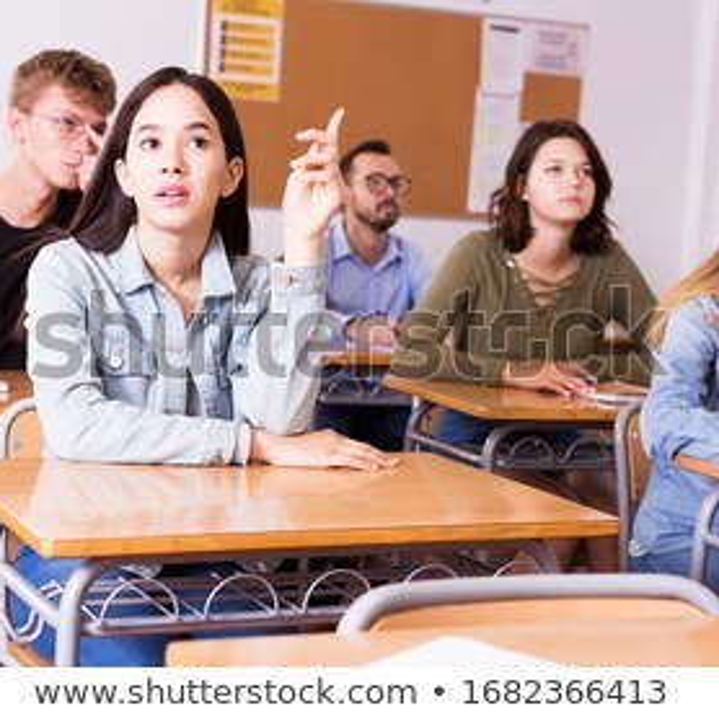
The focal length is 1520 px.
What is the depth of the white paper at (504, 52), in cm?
620.3
